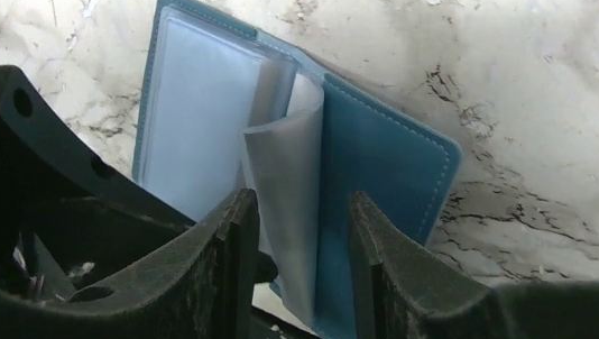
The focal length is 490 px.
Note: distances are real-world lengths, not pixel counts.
<question>Measure the straight-line distance from the point at (570, 262) to the point at (113, 218). Answer in a sentence.</question>
<answer>The distance of the point at (570, 262) from the point at (113, 218) is about 14.6 centimetres.</answer>
<question>Straight-line distance, the point at (413, 159) to the point at (333, 20)? Answer in a sentence.</question>
<answer>A straight line from the point at (413, 159) to the point at (333, 20) would be 6.0 centimetres long.</answer>
<question>Less than 11 centimetres from the camera: is that where the point at (129, 292) is? Write 1 for yes and 0 for no.</question>
<answer>1</answer>
